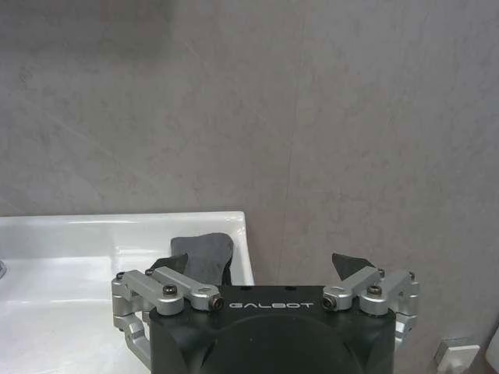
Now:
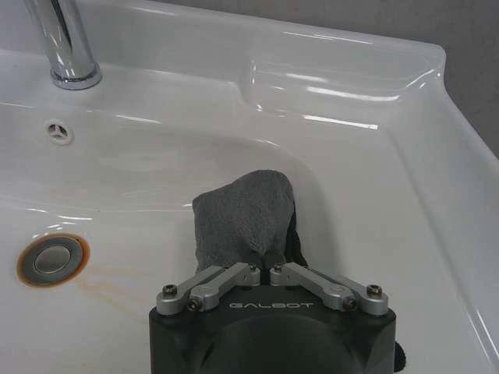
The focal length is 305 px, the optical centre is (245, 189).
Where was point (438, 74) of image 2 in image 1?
[242, 231]
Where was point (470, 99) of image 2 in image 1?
[287, 235]
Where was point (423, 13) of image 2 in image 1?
[226, 195]
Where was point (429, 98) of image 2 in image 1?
[236, 249]
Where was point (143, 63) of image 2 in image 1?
[40, 254]
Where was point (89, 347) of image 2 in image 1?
out of view
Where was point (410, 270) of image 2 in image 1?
out of view
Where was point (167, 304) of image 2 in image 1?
on the gripper
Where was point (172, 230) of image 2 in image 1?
out of view
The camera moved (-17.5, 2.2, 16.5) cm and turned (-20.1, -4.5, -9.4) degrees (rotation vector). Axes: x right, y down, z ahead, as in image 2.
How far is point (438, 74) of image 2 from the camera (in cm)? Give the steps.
Same point in image 1: (242, 231)
Lens distortion: small
Corrected for the turn = (242, 231) rotated by (20.1, 4.5, 9.4) degrees = (268, 124)
Parallax in x = 268 - 438 = -170 px
Pixels from centre = 268 - 245 = 23 px
Depth = (focal length * move right - pixels from centre * move ahead) / parallax = (305 * (-17.5) - 23 * 16.5) / (-170) = (-5337.5 - 379.5) / (-170) = -5717 / (-170) = 33.6 cm
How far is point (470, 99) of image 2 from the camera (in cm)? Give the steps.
Same point in image 1: (287, 235)
Lens distortion: small
Corrected for the turn = (287, 235) rotated by (20.1, 4.5, 9.4) degrees = (313, 136)
Parallax in x = 313 - 470 = -157 px
Pixels from centre = 313 - 245 = 68 px
Depth = (focal length * move right - pixels from centre * move ahead) / parallax = (305 * (-17.5) - 68 * 16.5) / (-157) = (-5337.5 - 1122) / (-157) = -6459.5 / (-157) = 41.1 cm
